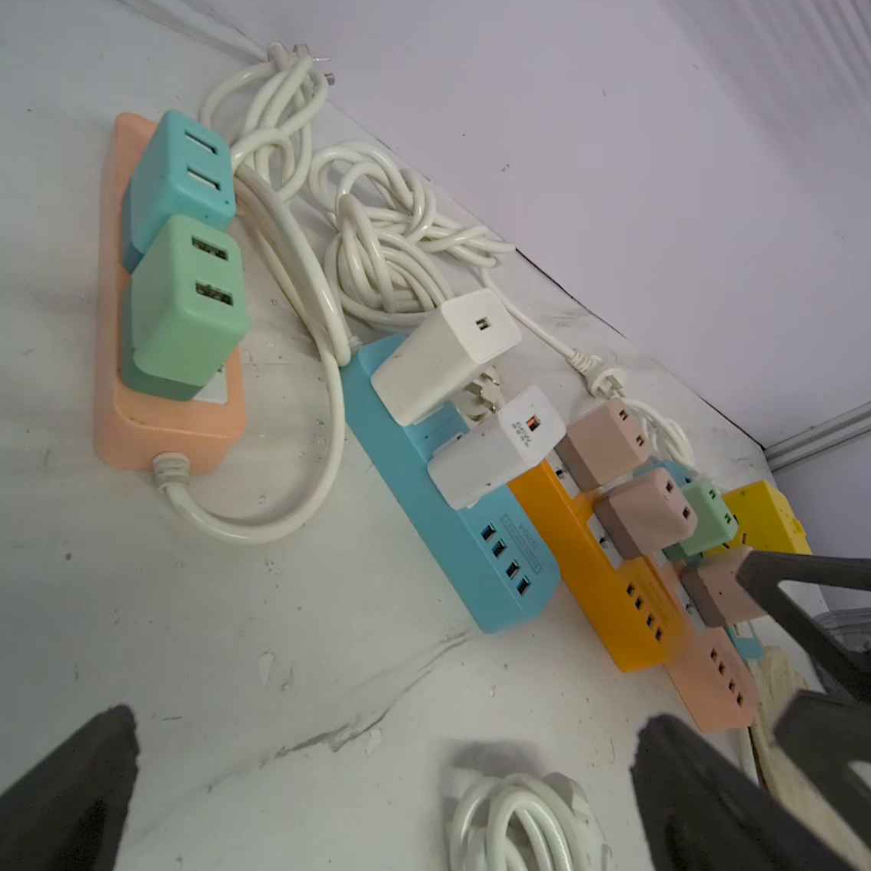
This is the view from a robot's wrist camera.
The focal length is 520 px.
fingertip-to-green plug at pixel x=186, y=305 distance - 13 centimeters
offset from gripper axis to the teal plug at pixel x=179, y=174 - 7 centimeters left, 9 centimeters up
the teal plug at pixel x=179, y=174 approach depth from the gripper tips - 14 centimeters
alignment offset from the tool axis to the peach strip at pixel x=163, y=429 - 8 centimeters left, 1 centimeter up
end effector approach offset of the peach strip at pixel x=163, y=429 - 11 centimeters
